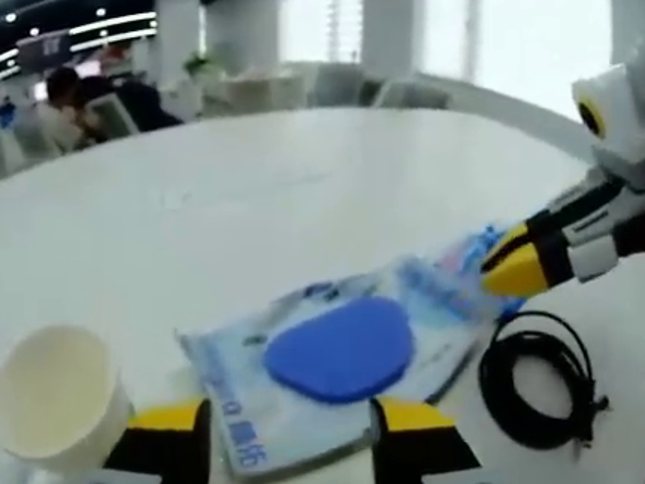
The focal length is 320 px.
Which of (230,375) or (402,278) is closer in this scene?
(230,375)

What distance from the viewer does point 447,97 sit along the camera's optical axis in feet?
7.553

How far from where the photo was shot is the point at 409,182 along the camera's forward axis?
0.497 m

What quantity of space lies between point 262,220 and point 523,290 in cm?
28.2

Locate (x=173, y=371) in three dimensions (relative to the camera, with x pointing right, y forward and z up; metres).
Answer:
(-0.099, 0.184, -0.086)

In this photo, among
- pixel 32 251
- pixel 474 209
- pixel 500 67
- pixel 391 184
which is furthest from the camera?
pixel 500 67

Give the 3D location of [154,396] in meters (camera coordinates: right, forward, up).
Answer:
(-0.106, 0.164, -0.098)

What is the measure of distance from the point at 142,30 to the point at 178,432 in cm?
602.1

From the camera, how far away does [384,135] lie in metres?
0.798

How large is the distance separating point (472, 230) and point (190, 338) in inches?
13.84

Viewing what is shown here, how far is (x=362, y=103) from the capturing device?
247.3 cm

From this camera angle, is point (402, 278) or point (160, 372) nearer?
point (160, 372)

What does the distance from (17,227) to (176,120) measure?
147.3 centimetres

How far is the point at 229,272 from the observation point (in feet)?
0.913

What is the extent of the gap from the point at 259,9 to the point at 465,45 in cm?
341.2

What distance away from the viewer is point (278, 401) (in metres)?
0.167

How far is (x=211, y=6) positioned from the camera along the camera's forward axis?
4740mm

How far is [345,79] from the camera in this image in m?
2.372

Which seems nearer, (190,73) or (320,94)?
(320,94)

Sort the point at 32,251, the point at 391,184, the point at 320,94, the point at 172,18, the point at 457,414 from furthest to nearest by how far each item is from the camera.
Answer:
the point at 172,18 → the point at 320,94 → the point at 391,184 → the point at 32,251 → the point at 457,414

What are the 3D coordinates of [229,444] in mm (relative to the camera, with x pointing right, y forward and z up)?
(-45, 132, -102)

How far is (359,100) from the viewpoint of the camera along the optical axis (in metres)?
2.459

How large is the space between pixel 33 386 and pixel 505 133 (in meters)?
1.606
